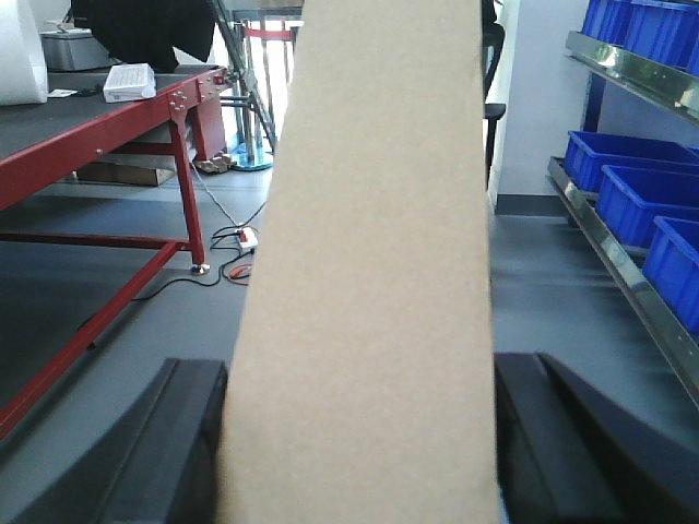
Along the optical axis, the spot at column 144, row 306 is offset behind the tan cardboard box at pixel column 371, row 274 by 2.01 m.
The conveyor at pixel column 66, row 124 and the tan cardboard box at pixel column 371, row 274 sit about 1.64 m from each other.
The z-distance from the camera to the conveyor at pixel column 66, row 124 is 1.50 m.
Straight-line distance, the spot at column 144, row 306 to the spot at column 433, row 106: 2.18 m.
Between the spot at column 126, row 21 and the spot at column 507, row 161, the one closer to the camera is the spot at column 126, row 21.
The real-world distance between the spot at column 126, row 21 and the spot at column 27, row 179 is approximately 1.13 m.
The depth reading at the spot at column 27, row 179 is 1.29 m.
